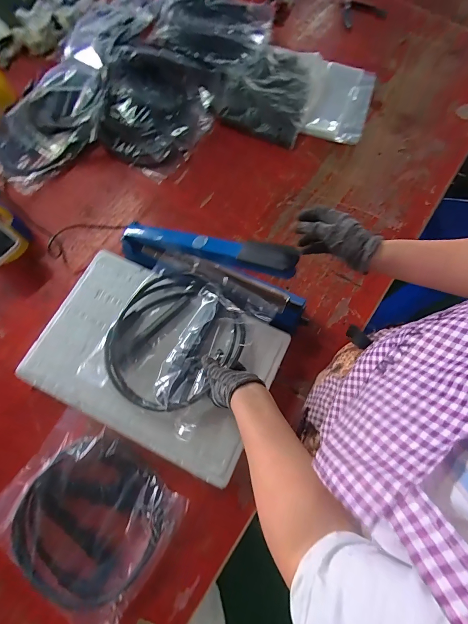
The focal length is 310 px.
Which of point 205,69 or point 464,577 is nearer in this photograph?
point 464,577

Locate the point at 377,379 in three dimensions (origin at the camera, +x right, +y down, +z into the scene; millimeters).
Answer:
(125, 59, 274)

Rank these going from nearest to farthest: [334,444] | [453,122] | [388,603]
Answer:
1. [388,603]
2. [334,444]
3. [453,122]

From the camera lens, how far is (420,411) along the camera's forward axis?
0.731 ft

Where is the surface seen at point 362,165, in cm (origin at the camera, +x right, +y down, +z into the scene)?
(32.0, -36.5, 78.2)

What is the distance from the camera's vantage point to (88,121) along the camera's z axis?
28.57 inches

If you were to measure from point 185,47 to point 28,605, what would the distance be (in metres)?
1.166

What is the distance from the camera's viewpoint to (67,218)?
2.424 feet

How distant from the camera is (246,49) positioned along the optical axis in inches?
31.19

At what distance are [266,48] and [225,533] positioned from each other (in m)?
1.086

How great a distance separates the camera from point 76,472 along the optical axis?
0.556 meters

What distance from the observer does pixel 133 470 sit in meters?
0.545

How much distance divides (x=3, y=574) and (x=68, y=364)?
1.145 ft

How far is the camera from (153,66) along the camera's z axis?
77.2 cm

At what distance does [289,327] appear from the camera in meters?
0.589

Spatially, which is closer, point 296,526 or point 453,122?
point 296,526

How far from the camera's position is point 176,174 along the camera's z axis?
781 mm

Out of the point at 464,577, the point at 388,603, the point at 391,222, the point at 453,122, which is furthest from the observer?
the point at 453,122

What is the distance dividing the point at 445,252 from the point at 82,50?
96.7 centimetres

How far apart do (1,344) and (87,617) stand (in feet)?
1.685

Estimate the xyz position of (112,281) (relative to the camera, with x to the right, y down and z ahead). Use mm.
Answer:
(-238, -59, 618)

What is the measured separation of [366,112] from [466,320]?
0.797m

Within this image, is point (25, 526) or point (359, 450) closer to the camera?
point (359, 450)
